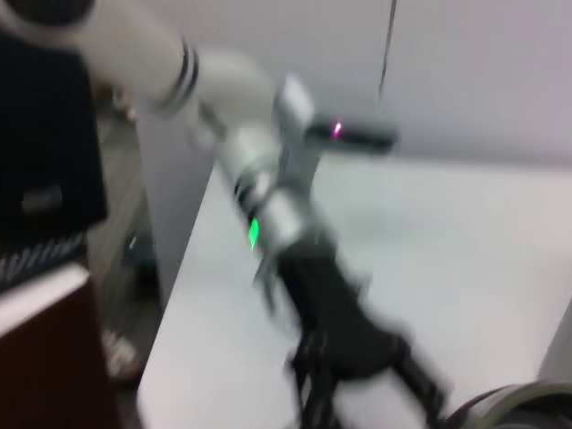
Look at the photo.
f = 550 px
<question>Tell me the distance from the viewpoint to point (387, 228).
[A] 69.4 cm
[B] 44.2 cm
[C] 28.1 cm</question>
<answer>A</answer>
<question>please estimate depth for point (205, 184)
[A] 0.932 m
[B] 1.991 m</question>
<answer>A</answer>
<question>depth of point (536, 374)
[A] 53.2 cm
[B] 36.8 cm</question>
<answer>A</answer>
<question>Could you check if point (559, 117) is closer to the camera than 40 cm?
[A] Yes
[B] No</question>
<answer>B</answer>
